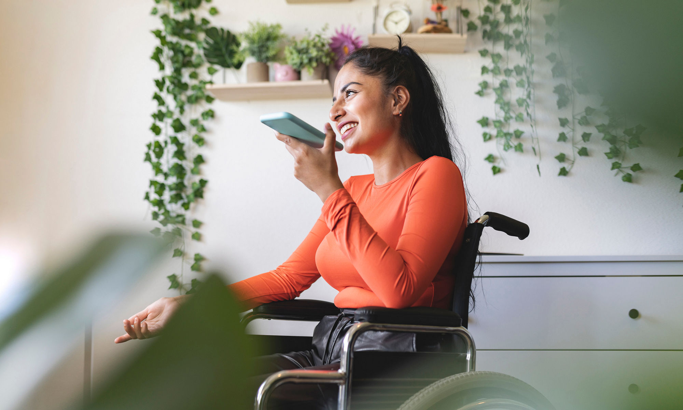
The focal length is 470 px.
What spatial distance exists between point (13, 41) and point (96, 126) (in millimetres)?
550

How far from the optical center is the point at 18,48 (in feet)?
8.23

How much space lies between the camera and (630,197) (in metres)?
2.20

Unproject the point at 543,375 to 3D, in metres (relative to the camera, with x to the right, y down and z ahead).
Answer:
(0.73, 0.61, 1.68)

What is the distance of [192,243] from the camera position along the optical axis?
8.02 feet

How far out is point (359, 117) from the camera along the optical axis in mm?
1160

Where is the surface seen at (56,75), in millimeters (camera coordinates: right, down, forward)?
(-1536, -700, 2518)

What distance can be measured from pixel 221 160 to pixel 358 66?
4.72 feet

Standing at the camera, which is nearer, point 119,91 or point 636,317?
point 636,317

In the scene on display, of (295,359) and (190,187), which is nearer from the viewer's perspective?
(295,359)

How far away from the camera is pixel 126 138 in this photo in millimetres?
2525

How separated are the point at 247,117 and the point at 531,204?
1.50 meters

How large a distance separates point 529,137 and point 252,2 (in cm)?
158

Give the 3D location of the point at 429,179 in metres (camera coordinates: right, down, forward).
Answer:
(0.19, -0.06, 1.00)

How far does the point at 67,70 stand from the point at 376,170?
6.98 ft

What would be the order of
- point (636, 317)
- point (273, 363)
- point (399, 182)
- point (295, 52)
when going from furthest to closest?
point (295, 52) → point (636, 317) → point (399, 182) → point (273, 363)

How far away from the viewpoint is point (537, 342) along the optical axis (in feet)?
5.56

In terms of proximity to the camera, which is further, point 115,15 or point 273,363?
point 115,15

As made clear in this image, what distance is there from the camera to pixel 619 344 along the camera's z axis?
167 centimetres

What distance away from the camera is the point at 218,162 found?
2465 mm

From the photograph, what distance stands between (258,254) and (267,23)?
1.20 meters

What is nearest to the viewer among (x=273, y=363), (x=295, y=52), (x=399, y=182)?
(x=273, y=363)

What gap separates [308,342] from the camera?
116 centimetres
